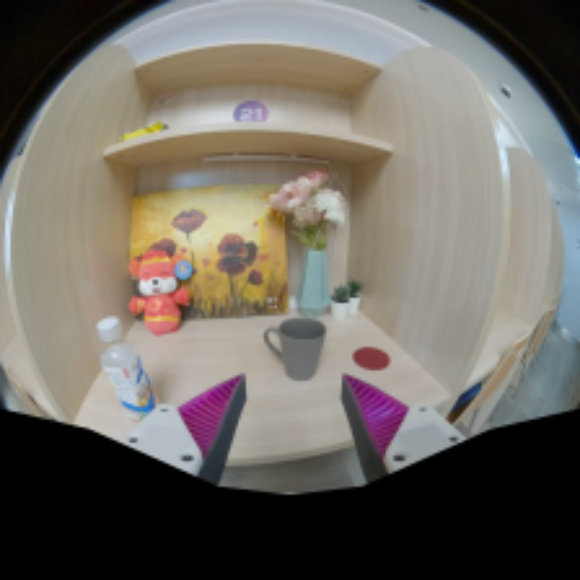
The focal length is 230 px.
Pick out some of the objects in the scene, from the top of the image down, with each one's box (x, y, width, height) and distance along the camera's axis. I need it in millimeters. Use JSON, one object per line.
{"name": "pink and white flower", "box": [269, 176, 44, 36], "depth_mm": 538}
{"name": "poppy flower painting", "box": [129, 184, 158, 134], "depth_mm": 638}
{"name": "teal flower vase", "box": [298, 249, 33, 69], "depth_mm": 643}
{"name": "red plush toy", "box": [129, 251, 60, 86], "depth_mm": 528}
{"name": "small potted plant", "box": [347, 280, 15, 33], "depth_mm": 693}
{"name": "small potted plant", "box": [331, 285, 19, 36], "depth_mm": 670}
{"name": "plastic bottle", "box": [96, 316, 59, 103], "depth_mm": 228}
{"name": "gray mug", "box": [264, 318, 62, 63], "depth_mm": 453}
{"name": "red round coaster", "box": [352, 347, 39, 23], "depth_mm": 478}

